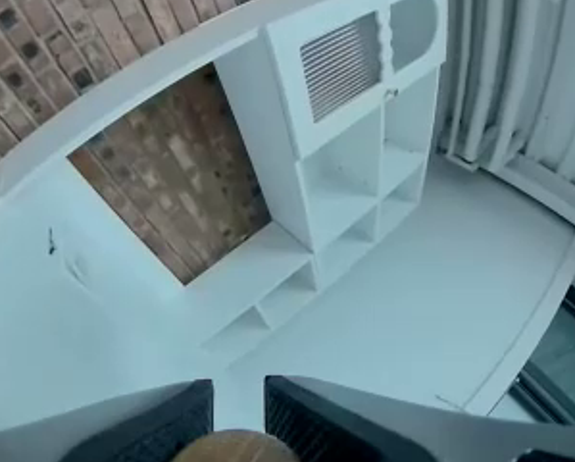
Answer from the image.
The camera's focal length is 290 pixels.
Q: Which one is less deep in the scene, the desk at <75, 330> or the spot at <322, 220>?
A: the desk at <75, 330>
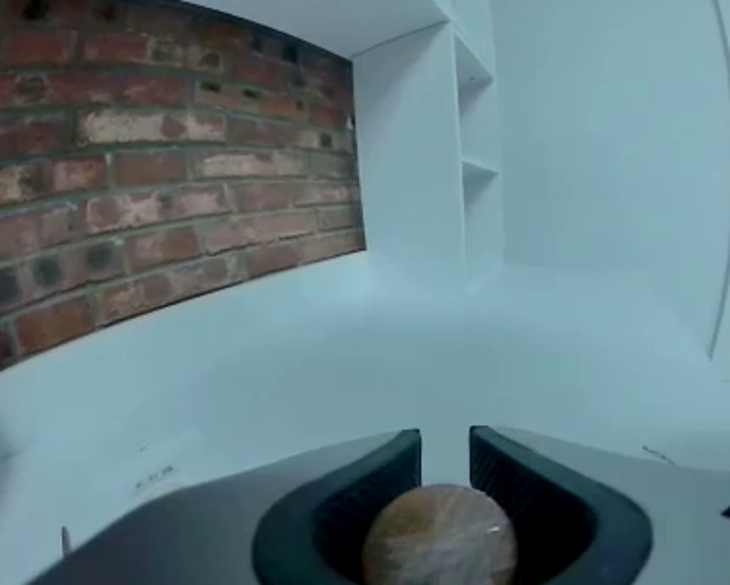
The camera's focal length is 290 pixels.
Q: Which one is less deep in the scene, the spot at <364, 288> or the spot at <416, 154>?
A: the spot at <416, 154>
